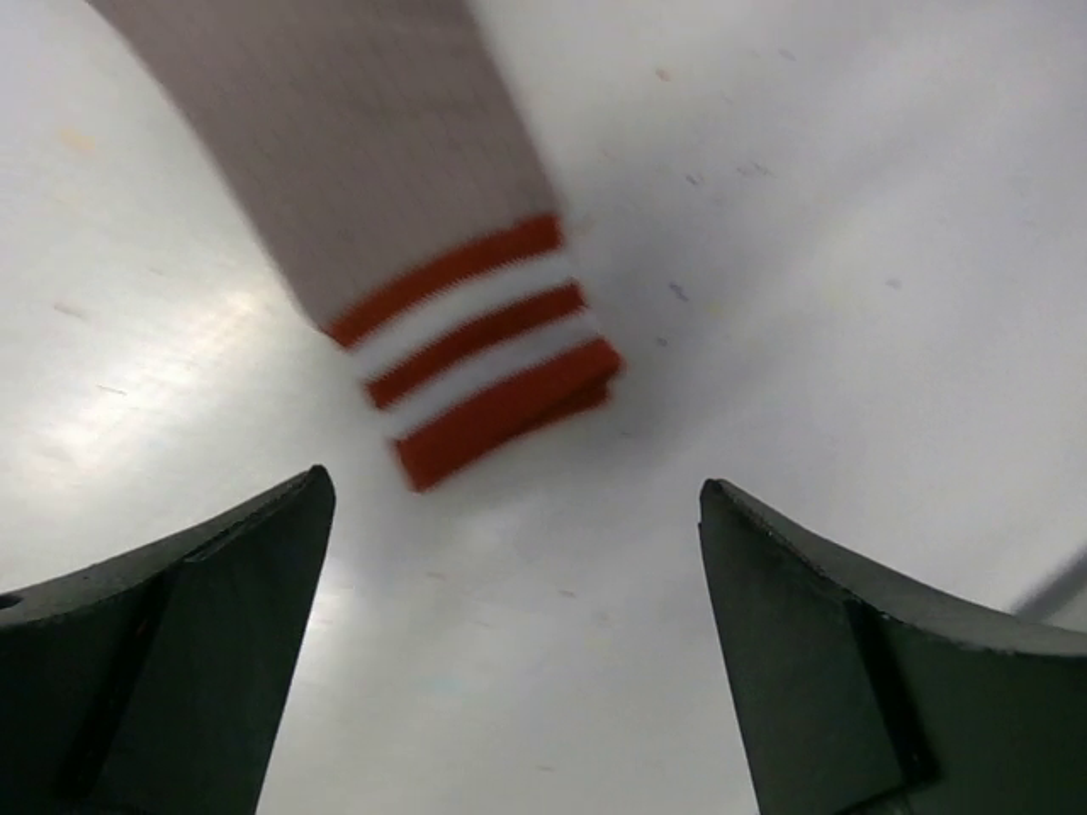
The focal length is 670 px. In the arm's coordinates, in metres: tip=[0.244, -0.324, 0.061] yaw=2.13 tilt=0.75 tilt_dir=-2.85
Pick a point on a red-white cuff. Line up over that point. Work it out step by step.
Red-white cuff: at (481, 348)
Spot straight below the gripper: (481, 442)
Error right in the picture ≈ 0.000 m
Error up in the picture ≈ 0.028 m
Picture right, in the arm's axes = (cos(yaw), sin(yaw)) = (cos(2.13), sin(2.13)) = (-0.531, 0.848)
Picture up, in the arm's axes = (-sin(yaw), cos(yaw)) = (-0.848, -0.531)
Move = error right * picture right + error up * picture up = 0.000 * (-0.531, 0.848) + 0.028 * (-0.848, -0.531) = (-0.024, -0.015) m
Goal = tip + move = (0.244, -0.324) + (-0.024, -0.015) = (0.220, -0.339) m
Distance to move = sqrt((-0.024)^2 + (-0.015)^2) = 0.028 m
Already lined up (within 0.02 m)? 0.028 >= 0.02, so no
